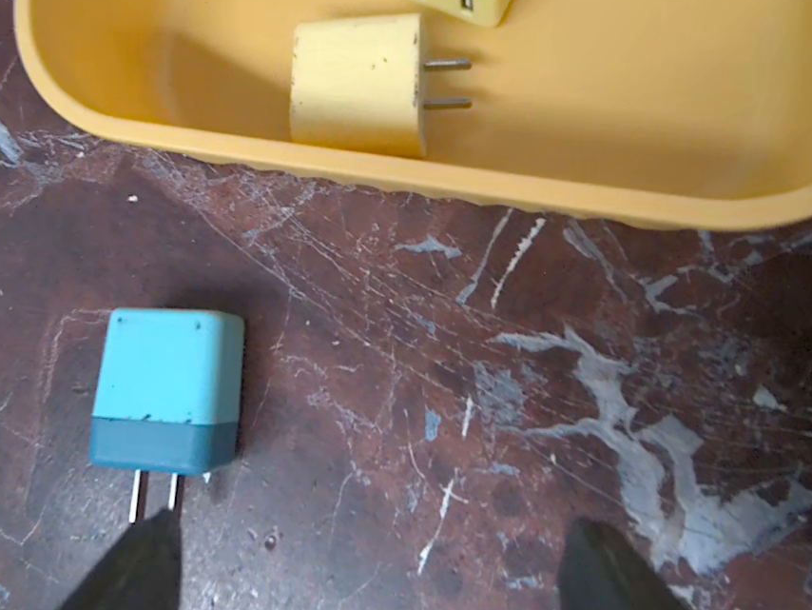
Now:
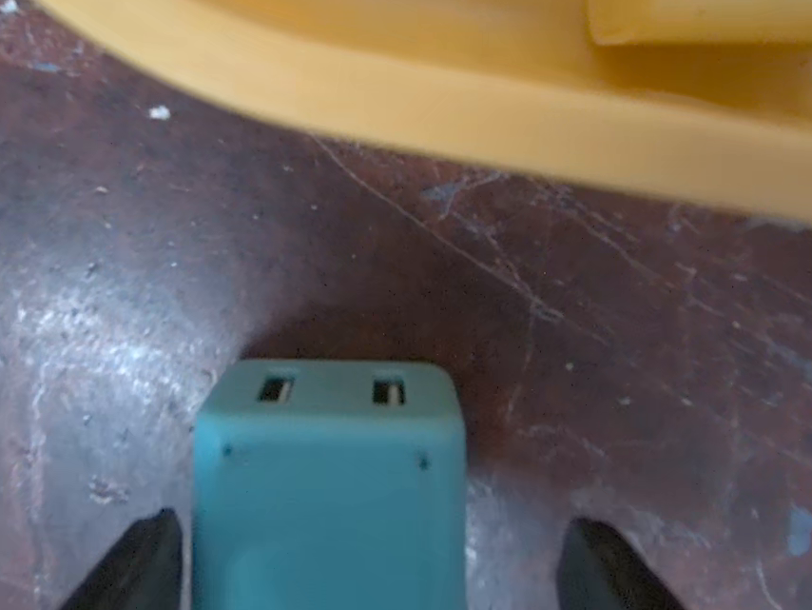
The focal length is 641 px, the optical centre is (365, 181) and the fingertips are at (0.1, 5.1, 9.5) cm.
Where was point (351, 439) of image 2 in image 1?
[171, 317]
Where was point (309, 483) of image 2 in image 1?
[150, 336]
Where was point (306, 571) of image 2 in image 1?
[142, 378]
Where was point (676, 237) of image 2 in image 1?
[359, 254]
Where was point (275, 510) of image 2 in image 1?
[134, 348]
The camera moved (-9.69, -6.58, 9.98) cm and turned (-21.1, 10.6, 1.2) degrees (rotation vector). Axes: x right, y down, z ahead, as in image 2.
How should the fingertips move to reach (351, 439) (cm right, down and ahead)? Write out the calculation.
Same point in image 1: (171, 317)
Lens distortion: small
With the camera's turn undone = (171, 317) rotated by (21.1, -10.6, -1.2) degrees = (35, 84)
Parallax in y = 84 − 439 = -355 px
Pixels from centre = 84 − 181 = -97 px
Depth = (focal length × move down − pixels from centre × move ahead) / parallax = (641 × (-6.58) − (-97) × 9.98) / (-355) = (-4217.78 − (-968.06)) / (-355) = -3249.72 / (-355) = 9.2 cm
Right of the camera ≈ -0.2 cm
Down from the camera ≈ 3.4 cm
Offset = (right, down, depth) − fingertips = (-0.2, 3.4, 9.2) − (0.1, 5.1, 9.5) = (-0.3, -1.7, -0.3) cm
Between the fingers? maybe
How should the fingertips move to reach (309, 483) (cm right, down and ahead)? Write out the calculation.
Same point in image 1: (150, 336)
Lens distortion: small
With the camera's turn undone = (150, 336) rotated by (21.1, -10.6, -1.2) degrees = (14, 105)
Parallax in y = 105 − 483 = -378 px
Pixels from centre = 105 − 181 = -76 px
Depth = (focal length × move down − pixels from centre × move ahead) / parallax = (641 × (-6.58) − (-76) × 9.98) / (-378) = (-4217.78 − (-758.48)) / (-378) = -3459.3 / (-378) = 9.2 cm
Right of the camera ≈ -0.8 cm
Down from the camera ≈ 4.0 cm
Offset = (right, down, depth) − fingertips = (-0.8, 4.0, 9.2) − (0.1, 5.1, 9.5) = (-0.9, -1.1, -0.3) cm
Between the fingers? maybe
